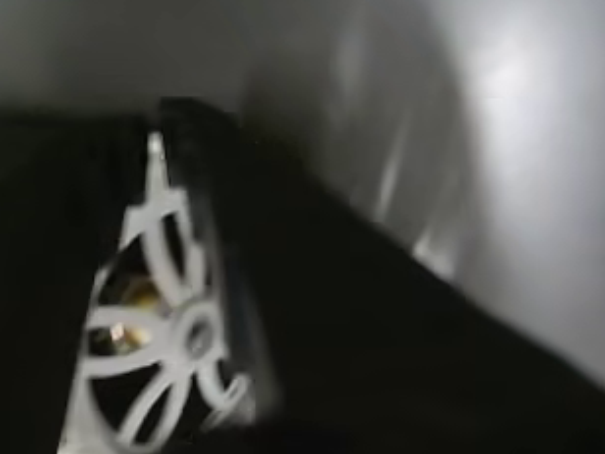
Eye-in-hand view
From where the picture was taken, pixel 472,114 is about 8.6 inches away.
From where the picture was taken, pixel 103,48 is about 11.8 inches away.
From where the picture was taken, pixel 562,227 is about 8.6 inches away.
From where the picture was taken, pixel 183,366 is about 9.8 inches away.
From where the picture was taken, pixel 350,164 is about 10.1 inches away.
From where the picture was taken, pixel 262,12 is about 9.7 inches away.
